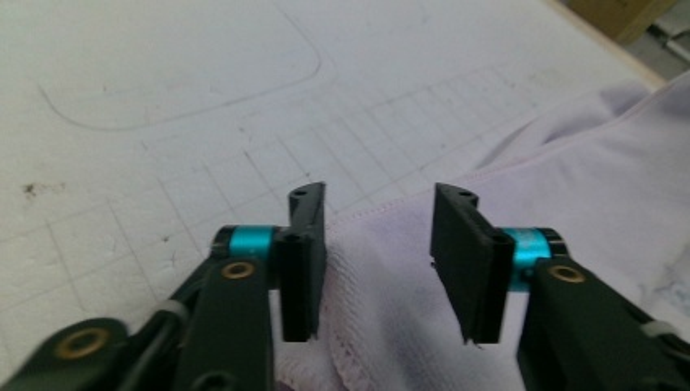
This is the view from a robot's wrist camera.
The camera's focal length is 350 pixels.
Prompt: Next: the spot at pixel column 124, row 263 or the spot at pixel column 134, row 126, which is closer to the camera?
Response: Comparing the spot at pixel column 124, row 263 with the spot at pixel column 134, row 126, the nearer to the camera is the spot at pixel column 124, row 263.

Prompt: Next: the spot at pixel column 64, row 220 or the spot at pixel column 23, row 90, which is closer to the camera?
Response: Comparing the spot at pixel column 64, row 220 with the spot at pixel column 23, row 90, the nearer to the camera is the spot at pixel column 64, row 220.

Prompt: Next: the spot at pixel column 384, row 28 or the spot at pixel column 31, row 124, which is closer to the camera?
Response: Comparing the spot at pixel column 384, row 28 with the spot at pixel column 31, row 124, the nearer to the camera is the spot at pixel column 31, row 124.

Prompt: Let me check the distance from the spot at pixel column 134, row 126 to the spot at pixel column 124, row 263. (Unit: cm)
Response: The distance of the spot at pixel column 134, row 126 from the spot at pixel column 124, row 263 is about 6.6 centimetres.

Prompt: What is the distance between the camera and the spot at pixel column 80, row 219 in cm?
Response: Along the camera's viewing axis, the spot at pixel column 80, row 219 is 13.0 centimetres out.

